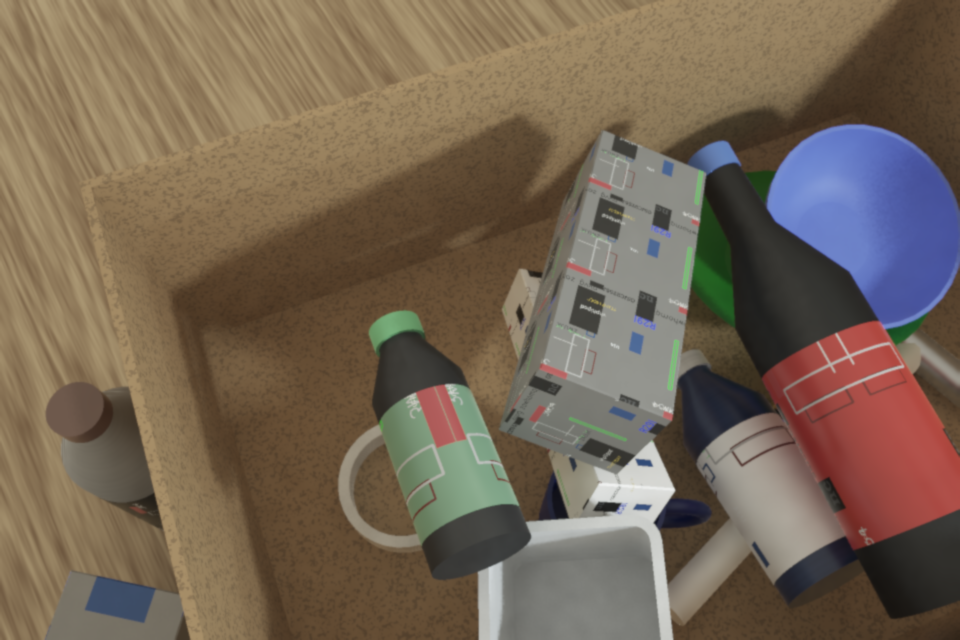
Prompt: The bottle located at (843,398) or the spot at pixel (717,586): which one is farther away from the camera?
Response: The spot at pixel (717,586)

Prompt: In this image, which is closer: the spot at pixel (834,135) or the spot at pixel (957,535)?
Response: The spot at pixel (957,535)

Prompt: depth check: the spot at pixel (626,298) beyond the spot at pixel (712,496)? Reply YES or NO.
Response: NO

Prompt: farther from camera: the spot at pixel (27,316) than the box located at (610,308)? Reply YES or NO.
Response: YES

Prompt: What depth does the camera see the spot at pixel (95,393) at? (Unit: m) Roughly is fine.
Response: Approx. 0.45 m

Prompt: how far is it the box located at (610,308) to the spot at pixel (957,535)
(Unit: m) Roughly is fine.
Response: Approx. 0.22 m

